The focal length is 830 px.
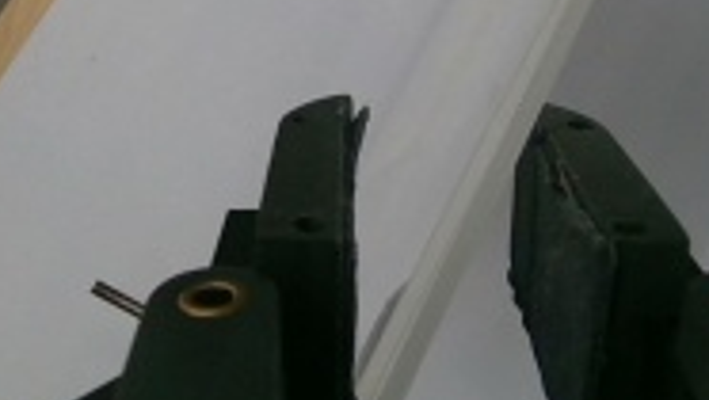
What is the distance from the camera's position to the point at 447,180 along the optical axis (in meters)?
0.315

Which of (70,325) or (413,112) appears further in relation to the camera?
(70,325)

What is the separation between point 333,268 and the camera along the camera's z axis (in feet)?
0.257

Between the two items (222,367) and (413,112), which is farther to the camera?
(413,112)

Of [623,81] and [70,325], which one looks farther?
[70,325]

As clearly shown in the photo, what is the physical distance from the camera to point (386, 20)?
356 millimetres

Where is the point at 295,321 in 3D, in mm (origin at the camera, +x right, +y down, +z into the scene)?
(-6, 11, 80)

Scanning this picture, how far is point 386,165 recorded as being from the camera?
328 mm

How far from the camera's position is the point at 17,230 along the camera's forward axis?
39.7 centimetres

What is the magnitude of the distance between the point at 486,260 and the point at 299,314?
0.223 m

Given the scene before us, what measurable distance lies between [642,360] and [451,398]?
0.210m

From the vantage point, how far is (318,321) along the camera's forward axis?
8.0 cm

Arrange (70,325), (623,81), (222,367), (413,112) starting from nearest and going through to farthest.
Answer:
1. (222,367)
2. (623,81)
3. (413,112)
4. (70,325)

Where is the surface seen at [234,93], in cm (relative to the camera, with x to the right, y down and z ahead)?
(-5.5, -4.9, 37.6)

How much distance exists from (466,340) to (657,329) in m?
0.213

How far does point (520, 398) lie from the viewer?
27.4cm

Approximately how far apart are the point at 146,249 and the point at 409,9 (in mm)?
154

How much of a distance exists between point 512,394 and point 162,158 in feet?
0.629

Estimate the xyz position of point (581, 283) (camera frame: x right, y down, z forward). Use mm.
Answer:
(22, 8, 81)

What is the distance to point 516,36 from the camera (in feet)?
1.071

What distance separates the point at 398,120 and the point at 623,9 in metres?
0.097

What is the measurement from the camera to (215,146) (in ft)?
1.207

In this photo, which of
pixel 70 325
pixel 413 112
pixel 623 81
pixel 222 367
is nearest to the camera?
pixel 222 367
